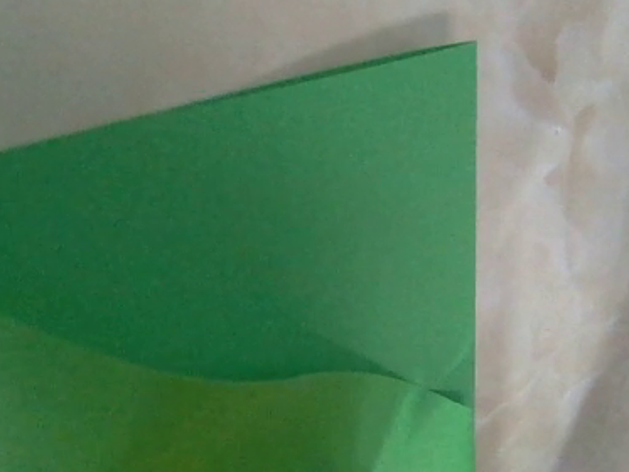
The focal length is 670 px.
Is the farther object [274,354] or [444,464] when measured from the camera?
[444,464]

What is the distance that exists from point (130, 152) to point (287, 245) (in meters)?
0.023

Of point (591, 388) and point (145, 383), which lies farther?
point (591, 388)

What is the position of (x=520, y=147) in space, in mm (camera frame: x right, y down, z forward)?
(34, -15, 110)

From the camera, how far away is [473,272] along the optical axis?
0.351 ft

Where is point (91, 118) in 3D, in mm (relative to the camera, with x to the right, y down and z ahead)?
(-20, -10, 60)

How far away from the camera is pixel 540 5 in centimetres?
10.5

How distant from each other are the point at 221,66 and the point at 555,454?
124mm

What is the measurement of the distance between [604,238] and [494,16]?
0.066 m

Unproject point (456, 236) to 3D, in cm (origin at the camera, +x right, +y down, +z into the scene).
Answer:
(2.2, 0.0, 10.2)

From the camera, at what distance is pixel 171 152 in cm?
6.6

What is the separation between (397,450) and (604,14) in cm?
8.6

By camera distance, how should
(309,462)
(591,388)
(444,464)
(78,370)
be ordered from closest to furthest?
1. (78,370)
2. (309,462)
3. (444,464)
4. (591,388)

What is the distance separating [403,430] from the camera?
10.1 cm

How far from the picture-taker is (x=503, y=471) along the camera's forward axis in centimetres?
13.1

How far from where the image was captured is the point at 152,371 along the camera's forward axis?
70 mm

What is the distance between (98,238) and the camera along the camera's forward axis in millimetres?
63

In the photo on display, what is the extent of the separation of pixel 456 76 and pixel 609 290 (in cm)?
8.2

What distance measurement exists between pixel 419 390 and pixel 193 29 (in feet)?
0.210

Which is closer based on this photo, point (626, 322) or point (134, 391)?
point (134, 391)

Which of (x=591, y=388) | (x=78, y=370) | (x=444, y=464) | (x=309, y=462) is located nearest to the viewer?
(x=78, y=370)

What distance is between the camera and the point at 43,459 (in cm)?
6.3

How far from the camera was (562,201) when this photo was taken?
12.4 centimetres
